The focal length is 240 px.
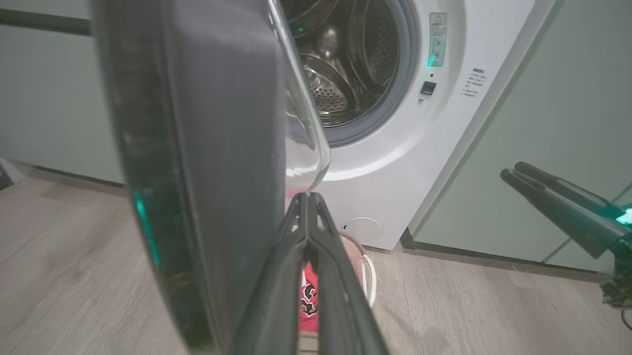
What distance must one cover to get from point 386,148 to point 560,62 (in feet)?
1.054

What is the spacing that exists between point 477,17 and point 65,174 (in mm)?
1160

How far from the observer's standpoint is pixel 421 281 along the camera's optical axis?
0.686 metres

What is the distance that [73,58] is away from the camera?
1.554 feet

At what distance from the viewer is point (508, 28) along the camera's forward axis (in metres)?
0.358

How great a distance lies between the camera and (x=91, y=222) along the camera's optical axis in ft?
2.270

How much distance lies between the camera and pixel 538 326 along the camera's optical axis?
0.625 meters

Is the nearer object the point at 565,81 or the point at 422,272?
the point at 565,81

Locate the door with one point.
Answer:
(207, 147)

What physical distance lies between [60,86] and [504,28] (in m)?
0.874

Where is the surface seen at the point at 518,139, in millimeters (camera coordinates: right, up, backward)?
(407, 62, -470)

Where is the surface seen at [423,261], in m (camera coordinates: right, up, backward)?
(0.339, -0.282, -0.745)

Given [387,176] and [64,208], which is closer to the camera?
[387,176]

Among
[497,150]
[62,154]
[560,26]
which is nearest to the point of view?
[560,26]

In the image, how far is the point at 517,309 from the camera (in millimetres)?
660

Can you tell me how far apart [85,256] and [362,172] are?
2.432ft

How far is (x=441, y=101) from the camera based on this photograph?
1.473ft

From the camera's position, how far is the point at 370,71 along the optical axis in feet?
2.575
